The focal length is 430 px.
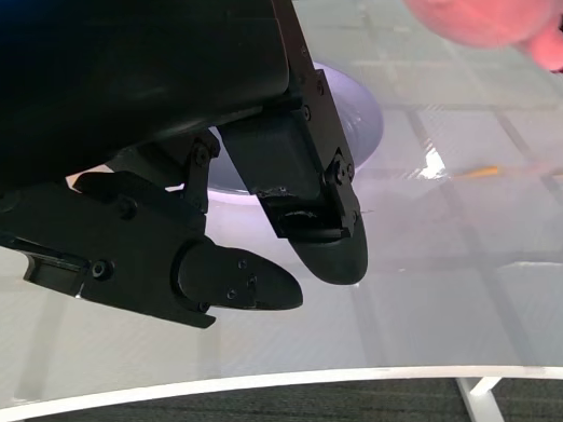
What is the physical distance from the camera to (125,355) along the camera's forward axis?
0.758 feet

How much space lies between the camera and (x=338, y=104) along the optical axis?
37.5cm

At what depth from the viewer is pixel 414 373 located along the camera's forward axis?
9.21 inches

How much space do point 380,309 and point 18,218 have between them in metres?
0.217

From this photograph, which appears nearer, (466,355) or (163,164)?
(163,164)

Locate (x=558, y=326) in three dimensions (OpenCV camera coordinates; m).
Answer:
(0.167, 0.070, 0.251)

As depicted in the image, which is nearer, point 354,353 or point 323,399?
point 354,353

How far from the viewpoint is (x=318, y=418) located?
0.910 metres

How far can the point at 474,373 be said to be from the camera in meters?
0.235

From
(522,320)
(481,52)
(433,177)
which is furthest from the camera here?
(481,52)

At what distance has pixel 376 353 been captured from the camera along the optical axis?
23.7 centimetres

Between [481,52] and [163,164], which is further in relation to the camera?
[481,52]

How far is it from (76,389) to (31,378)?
0.081 ft

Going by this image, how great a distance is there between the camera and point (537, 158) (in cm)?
36.7

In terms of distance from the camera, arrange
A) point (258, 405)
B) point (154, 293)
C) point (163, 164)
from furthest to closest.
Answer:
1. point (258, 405)
2. point (163, 164)
3. point (154, 293)

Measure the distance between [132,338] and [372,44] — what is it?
425mm

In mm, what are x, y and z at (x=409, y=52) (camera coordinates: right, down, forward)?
(152, -189, 500)

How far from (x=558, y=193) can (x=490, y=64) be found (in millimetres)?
221

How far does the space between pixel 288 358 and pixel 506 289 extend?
14.8 cm

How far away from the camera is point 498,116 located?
41.2 cm

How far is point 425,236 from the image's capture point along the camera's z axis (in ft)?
0.976

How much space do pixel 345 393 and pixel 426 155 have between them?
743 millimetres

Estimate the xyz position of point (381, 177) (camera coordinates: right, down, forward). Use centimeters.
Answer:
(8.0, -2.7, 33.9)
